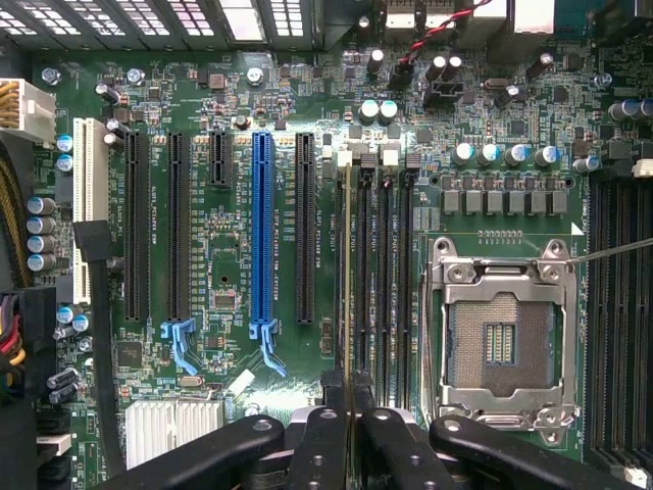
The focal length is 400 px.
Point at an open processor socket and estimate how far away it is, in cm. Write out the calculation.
Position in the image: (500, 338)
Edges: (441, 341), (574, 341)
Apparent span = 574 - 441 = 133 px
True span ≈ 6.7 cm
Distance = focal length × true span / apparent span = 400 × 6.7 / 133 = 20.2 cm
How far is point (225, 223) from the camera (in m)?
0.198
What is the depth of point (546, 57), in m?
0.184
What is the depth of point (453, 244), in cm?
19.7
